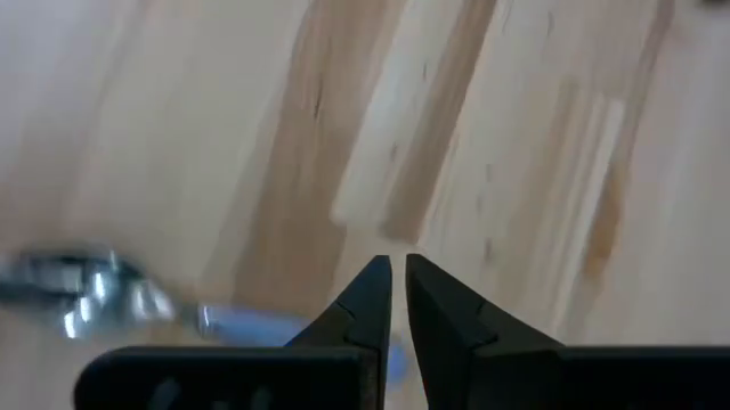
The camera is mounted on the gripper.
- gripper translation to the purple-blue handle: left: 66mm, down: 50mm and forward: 39mm
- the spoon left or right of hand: left
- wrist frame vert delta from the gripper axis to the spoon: down: 30mm
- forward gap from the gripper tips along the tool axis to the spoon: 35mm
